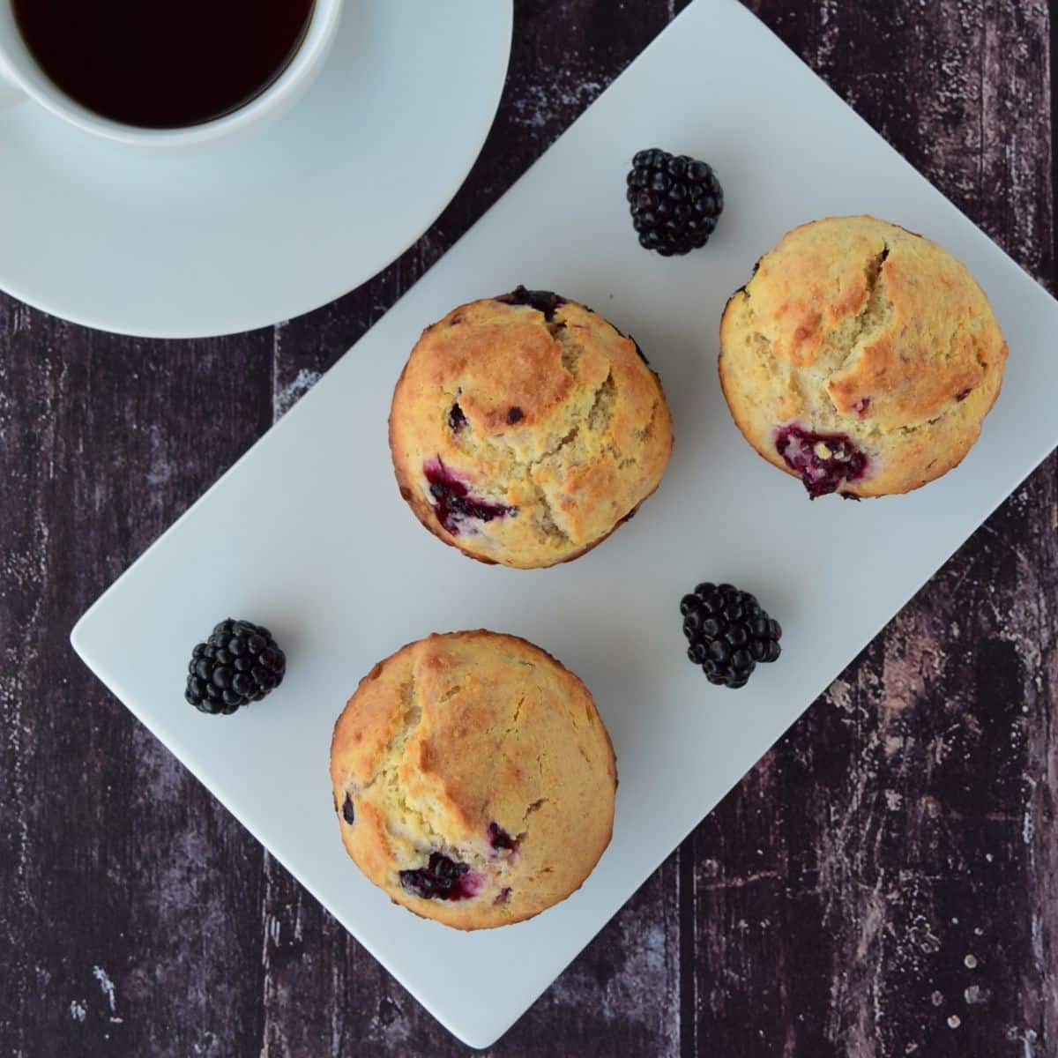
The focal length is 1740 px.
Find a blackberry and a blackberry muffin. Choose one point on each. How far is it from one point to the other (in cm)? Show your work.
Blackberry: pixel (673, 201), depth ≈ 41.0 cm
Blackberry muffin: pixel (473, 778), depth ≈ 38.7 cm
Difference across the image ≈ 14.0 cm
Depth difference = 41.0 - 38.7 = 2.3 cm
Distance = √(difference across the image² + depth difference²) = √(14.0² + 2.3²) = 14.2 cm
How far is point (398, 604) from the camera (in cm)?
42.2
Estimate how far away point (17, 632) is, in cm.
45.2
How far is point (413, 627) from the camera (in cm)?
42.3
